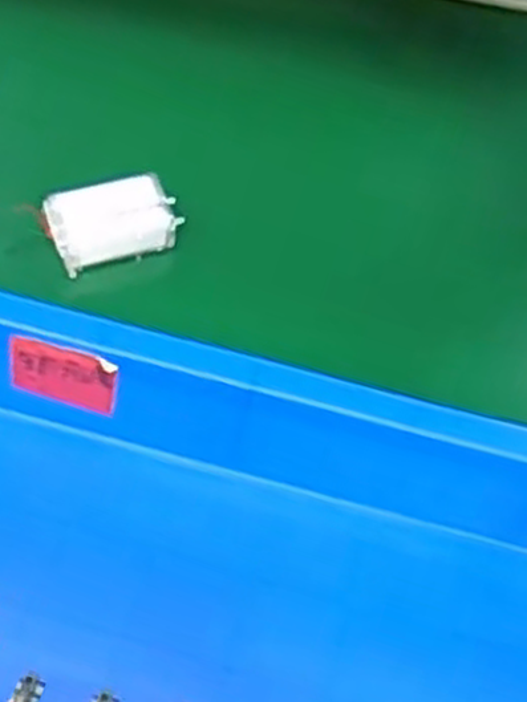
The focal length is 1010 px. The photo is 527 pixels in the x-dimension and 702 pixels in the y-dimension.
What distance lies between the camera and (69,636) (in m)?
0.426

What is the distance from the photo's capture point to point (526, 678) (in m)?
0.410

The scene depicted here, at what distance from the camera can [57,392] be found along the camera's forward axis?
41.2cm

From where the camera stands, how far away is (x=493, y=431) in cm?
39.7
